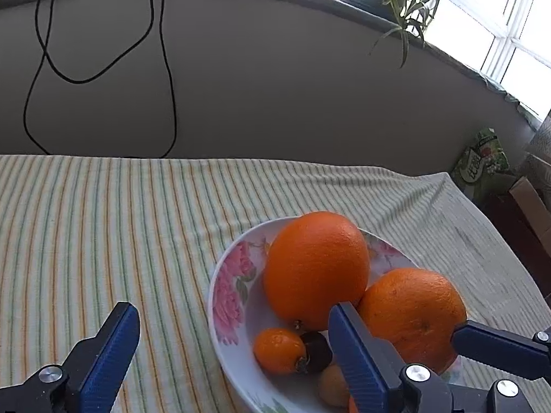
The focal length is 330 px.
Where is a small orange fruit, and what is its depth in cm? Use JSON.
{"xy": [317, 265], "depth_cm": 17.4}
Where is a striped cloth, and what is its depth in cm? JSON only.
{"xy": [25, 250], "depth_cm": 20.0}
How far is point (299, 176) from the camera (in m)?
0.349
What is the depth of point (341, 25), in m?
0.457
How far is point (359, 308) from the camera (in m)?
0.181
